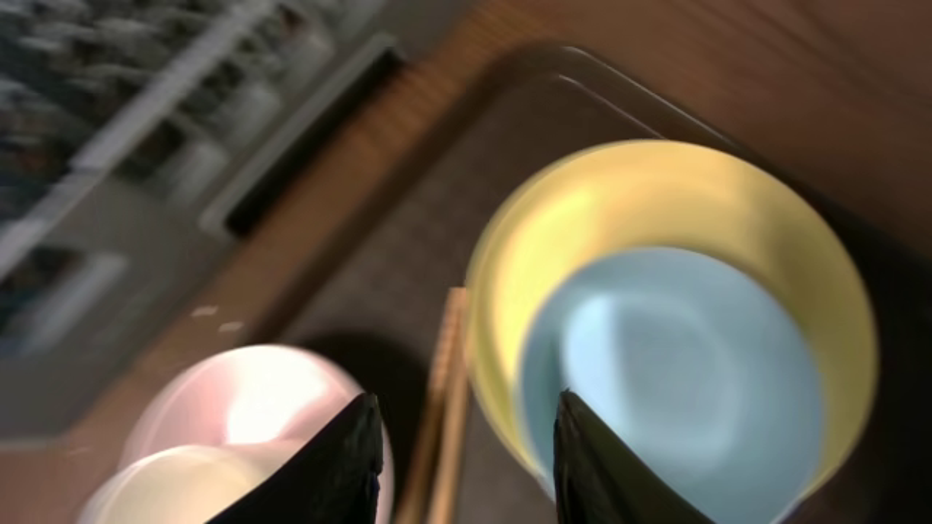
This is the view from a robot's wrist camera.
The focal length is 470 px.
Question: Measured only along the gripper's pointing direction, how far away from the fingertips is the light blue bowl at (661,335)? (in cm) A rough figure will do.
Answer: around 13 centimeters

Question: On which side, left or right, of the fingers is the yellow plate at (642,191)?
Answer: right

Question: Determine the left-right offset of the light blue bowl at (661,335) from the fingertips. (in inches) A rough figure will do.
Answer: right by 4 inches

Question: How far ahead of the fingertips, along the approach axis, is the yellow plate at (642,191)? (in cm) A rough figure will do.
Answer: around 18 centimeters

